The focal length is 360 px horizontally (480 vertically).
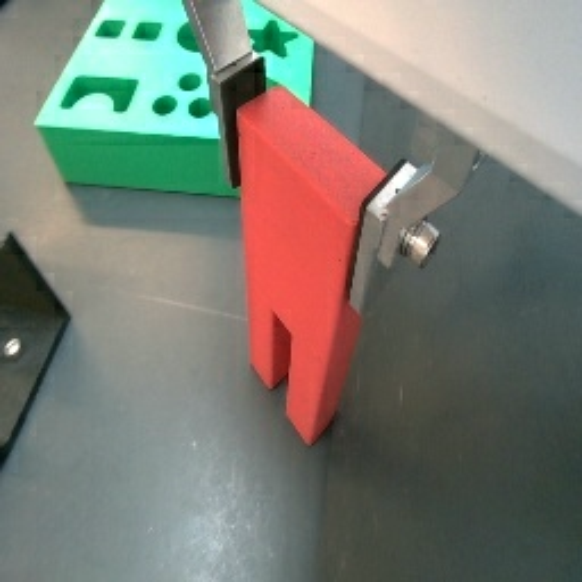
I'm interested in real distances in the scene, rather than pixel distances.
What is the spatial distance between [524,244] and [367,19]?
0.489 ft

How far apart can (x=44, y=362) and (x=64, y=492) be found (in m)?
0.072

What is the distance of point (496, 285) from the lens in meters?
0.181

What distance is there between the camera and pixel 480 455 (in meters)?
0.155

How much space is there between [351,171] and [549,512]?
119mm

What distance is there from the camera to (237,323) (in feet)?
0.891

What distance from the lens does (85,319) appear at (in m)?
0.272

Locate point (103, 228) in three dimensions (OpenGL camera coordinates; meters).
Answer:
(-0.160, 0.041, -0.311)

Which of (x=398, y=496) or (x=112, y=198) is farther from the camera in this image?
(x=112, y=198)

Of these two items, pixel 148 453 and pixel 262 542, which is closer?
pixel 262 542

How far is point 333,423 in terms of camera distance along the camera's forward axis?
0.237 m

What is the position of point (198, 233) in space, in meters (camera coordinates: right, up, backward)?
(-0.074, 0.038, -0.309)

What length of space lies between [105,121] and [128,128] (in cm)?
2.2

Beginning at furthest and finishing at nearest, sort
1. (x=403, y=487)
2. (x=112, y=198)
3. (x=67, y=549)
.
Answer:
(x=112, y=198) → (x=67, y=549) → (x=403, y=487)

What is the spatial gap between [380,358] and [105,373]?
19.2 cm

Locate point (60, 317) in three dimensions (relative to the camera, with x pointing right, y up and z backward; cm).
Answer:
(-16.8, -1.5, -26.4)

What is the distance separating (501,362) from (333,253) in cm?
9.7

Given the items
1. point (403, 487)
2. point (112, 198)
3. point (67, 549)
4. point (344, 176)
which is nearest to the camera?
point (344, 176)

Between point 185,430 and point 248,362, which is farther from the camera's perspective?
point 248,362

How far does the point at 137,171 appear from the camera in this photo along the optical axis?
12.46 inches

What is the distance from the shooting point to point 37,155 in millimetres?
350

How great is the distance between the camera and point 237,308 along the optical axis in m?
0.277

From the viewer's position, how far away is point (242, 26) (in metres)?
0.135
